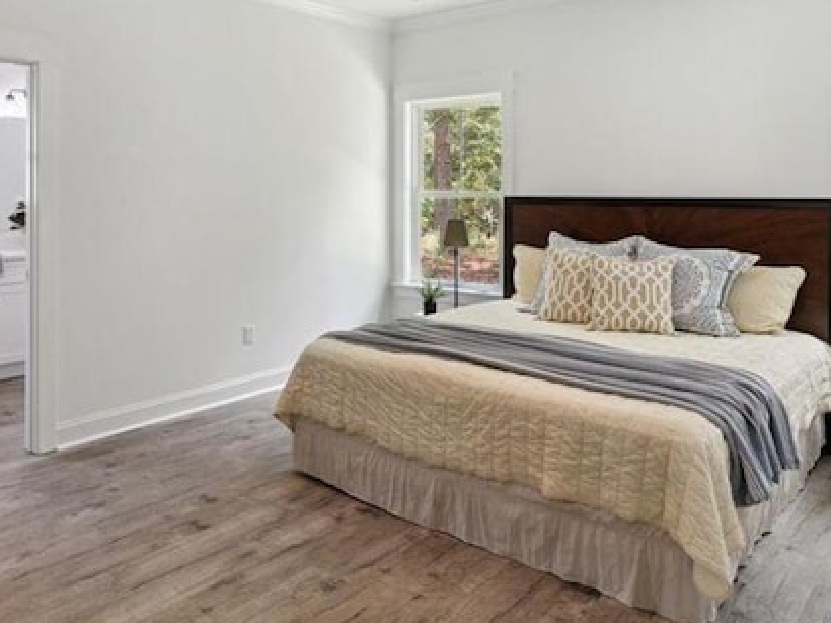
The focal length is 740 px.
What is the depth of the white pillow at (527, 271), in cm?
475.0
